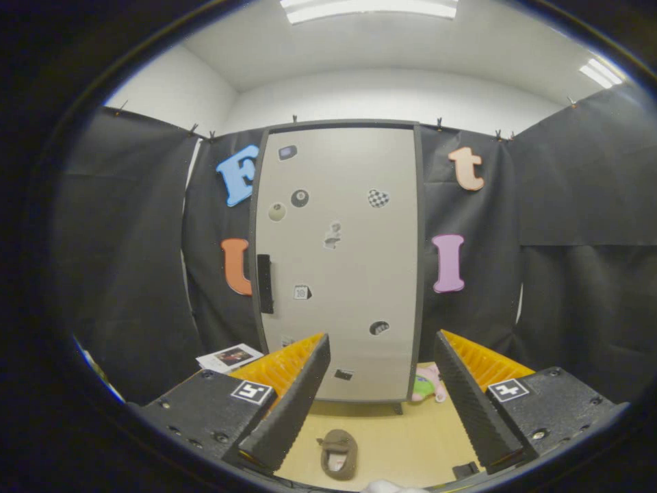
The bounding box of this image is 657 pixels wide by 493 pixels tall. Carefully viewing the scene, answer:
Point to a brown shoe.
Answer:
(339, 453)

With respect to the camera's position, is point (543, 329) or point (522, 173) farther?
point (522, 173)

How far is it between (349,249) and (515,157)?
1330mm

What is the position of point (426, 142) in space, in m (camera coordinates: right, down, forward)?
(0.555, -0.737, 1.131)

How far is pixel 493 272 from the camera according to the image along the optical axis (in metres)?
0.996

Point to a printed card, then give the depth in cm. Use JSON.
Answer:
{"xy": [229, 357], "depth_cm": 78.0}

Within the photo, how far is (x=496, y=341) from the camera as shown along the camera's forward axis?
37.08 inches

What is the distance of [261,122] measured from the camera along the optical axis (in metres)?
1.360

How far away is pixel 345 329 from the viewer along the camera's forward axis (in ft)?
1.722

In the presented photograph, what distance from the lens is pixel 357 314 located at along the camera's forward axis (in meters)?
0.520

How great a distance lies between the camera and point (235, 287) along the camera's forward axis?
1.208 meters

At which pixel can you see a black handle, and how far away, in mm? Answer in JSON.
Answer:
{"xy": [265, 283], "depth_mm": 558}

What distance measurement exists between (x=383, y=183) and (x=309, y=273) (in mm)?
308

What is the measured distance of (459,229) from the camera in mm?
1115

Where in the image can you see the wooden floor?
(403, 438)

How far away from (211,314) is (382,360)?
117.2 centimetres

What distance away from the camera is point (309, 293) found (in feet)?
1.776

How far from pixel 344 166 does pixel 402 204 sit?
180 millimetres

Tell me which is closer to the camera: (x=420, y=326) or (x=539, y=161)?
(x=420, y=326)

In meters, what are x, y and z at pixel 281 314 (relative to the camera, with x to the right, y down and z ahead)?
(-0.129, 0.200, 0.555)

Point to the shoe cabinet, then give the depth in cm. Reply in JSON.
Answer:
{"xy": [341, 260], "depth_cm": 52.8}

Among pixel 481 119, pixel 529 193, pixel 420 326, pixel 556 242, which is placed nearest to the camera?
pixel 420 326
